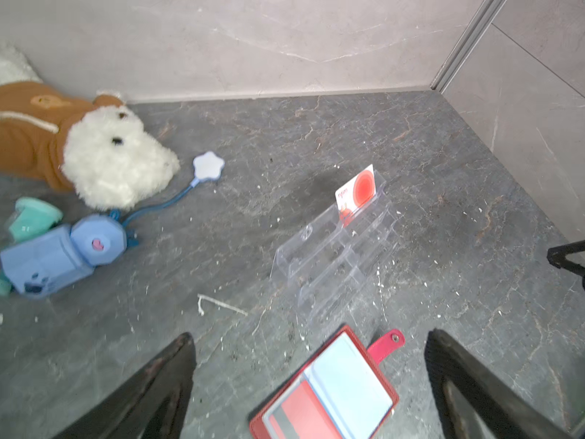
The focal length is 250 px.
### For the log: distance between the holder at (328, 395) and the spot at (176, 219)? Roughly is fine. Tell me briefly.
Roughly 12 inches.

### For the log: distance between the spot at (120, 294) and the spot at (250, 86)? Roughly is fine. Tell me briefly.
Roughly 18 inches.

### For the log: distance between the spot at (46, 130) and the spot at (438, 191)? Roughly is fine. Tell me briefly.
Roughly 25 inches.

